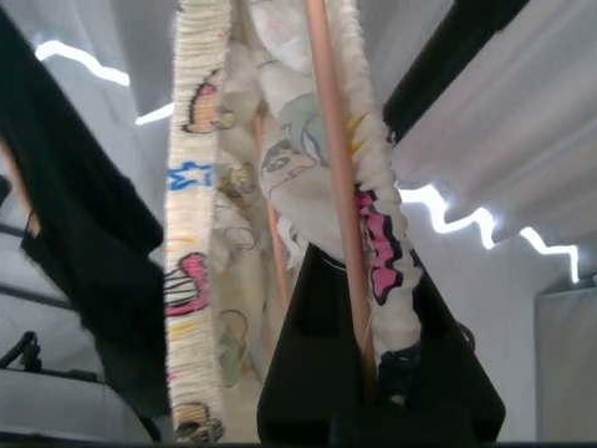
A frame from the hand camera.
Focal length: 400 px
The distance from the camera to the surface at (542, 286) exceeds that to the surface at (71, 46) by 8 inches.
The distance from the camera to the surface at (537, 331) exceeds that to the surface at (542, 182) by 9 inches.
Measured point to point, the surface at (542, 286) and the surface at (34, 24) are 69 inches apart.
